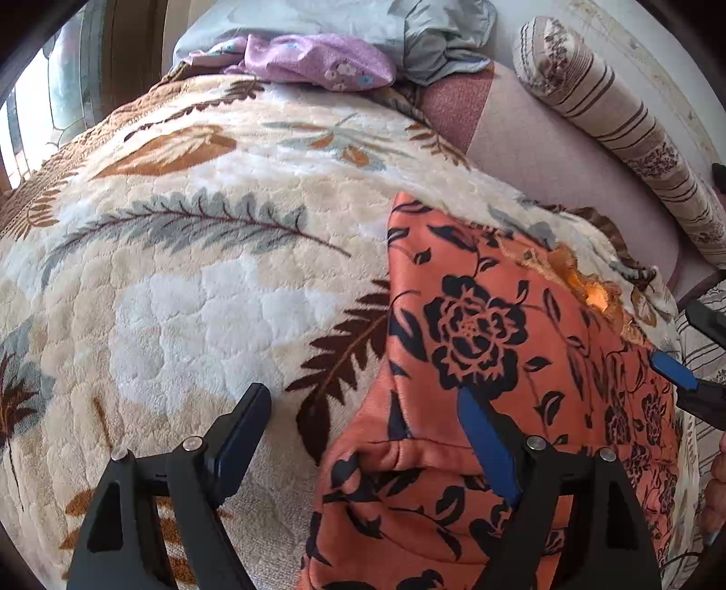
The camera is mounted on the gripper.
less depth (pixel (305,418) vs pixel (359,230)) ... pixel (305,418)
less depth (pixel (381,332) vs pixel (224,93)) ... pixel (381,332)
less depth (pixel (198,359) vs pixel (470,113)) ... pixel (198,359)
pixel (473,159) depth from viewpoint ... 15 inches
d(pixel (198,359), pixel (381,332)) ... 4 inches
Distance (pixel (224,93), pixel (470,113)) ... 15 inches
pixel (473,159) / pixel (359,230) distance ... 13 inches
